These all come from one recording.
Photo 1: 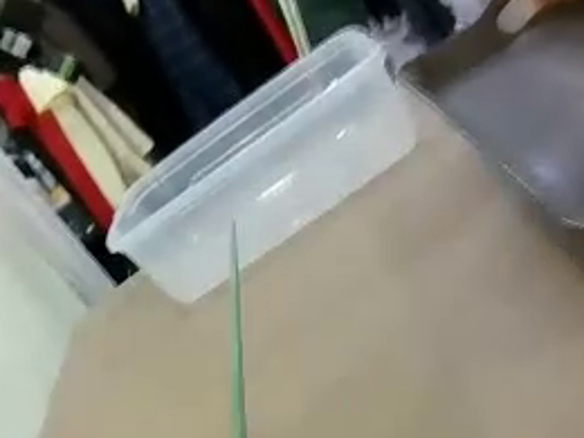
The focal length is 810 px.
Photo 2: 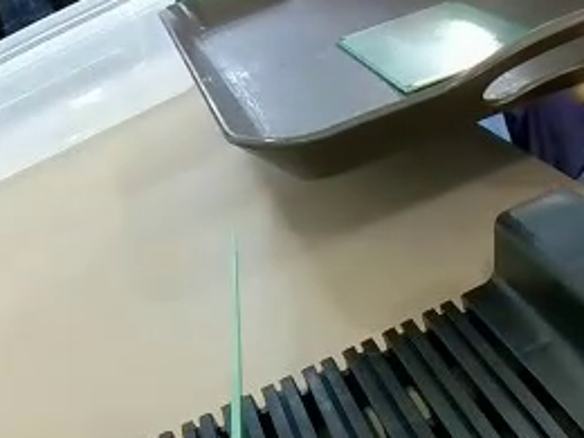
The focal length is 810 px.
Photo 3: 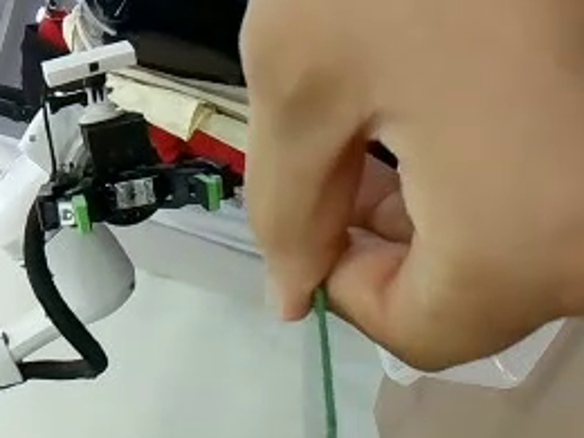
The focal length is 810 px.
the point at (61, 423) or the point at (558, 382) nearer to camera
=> the point at (558, 382)
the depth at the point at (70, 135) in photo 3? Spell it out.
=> sixty-seven centimetres
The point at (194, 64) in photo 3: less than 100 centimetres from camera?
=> no
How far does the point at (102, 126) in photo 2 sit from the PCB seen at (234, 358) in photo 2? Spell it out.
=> forty-seven centimetres
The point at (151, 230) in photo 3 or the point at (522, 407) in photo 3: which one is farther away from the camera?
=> the point at (151, 230) in photo 3
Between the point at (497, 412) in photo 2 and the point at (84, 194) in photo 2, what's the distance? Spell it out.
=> forty-four centimetres
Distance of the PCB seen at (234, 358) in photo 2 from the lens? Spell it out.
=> thirty-two centimetres
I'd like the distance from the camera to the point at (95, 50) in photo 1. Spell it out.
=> one hundred ninety-three centimetres
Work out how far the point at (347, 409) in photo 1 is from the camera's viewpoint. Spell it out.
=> forty-seven centimetres
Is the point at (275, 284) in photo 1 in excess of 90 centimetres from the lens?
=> no
